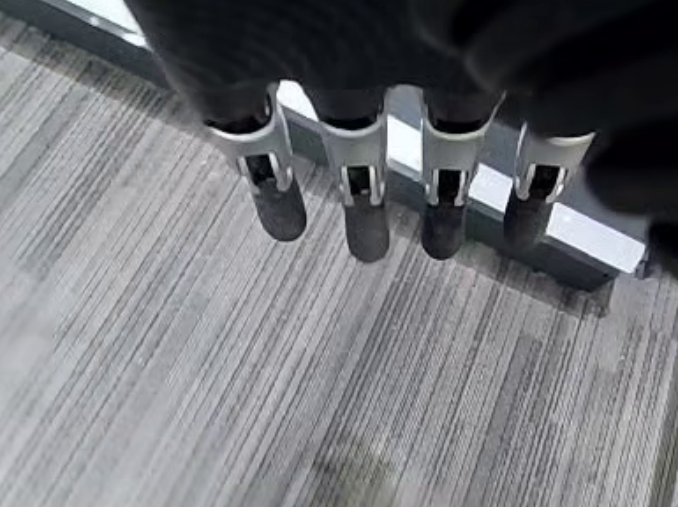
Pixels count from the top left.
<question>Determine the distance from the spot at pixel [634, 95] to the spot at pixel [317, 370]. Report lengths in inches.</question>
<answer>21.0 inches</answer>
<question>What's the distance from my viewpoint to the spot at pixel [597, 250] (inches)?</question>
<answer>The depth is 22.3 inches.</answer>
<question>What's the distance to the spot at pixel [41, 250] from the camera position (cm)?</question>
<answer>Roughly 58.8 centimetres.</answer>
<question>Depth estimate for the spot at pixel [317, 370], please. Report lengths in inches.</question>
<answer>22.6 inches.</answer>
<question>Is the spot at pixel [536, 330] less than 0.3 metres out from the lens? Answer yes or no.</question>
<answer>no</answer>
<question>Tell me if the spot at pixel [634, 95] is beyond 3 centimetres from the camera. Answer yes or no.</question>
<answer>yes</answer>
